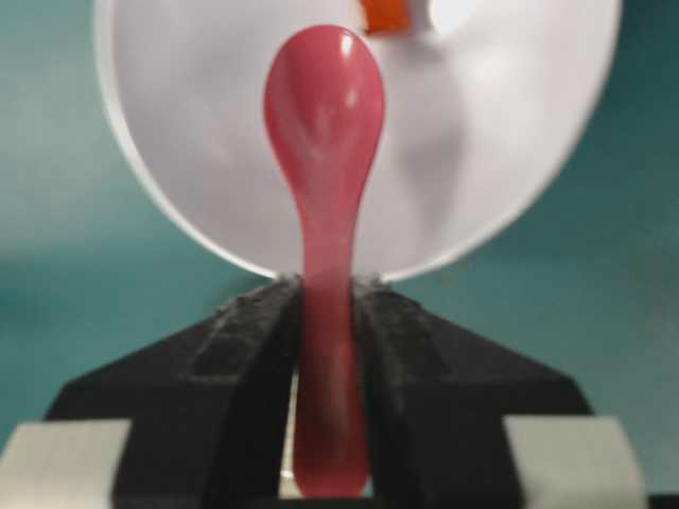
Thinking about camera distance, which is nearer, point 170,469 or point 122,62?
point 170,469

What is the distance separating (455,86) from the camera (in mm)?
236

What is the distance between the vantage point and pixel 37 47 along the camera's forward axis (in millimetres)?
317

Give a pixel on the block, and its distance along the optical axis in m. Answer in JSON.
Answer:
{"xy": [383, 16], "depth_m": 0.230}

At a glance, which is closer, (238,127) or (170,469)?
(170,469)

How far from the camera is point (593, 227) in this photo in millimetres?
240

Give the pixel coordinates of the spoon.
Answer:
(323, 117)

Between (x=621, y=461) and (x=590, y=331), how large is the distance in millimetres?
181

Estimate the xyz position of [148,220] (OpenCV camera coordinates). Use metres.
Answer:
(-0.084, -0.020, 0.310)

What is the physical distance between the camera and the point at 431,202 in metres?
0.223

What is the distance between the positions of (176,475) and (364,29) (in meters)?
0.192

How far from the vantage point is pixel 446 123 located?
23.6cm

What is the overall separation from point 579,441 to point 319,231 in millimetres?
100

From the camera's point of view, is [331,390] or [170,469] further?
[331,390]

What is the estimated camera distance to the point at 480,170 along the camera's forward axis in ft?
0.700

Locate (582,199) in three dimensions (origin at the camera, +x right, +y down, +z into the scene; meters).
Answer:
(0.086, -0.022, 0.239)

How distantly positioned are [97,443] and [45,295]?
0.288 m

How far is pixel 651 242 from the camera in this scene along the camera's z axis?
0.766 feet

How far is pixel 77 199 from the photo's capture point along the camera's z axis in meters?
0.323
